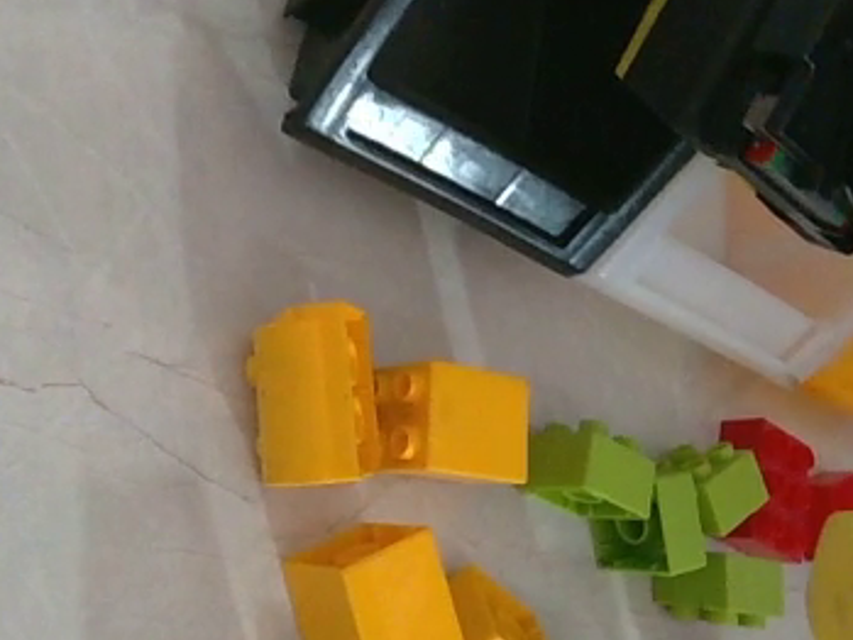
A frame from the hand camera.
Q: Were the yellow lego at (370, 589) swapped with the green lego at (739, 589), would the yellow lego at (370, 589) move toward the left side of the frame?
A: No.
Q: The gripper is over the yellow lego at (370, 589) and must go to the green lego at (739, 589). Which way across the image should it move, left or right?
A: Right.
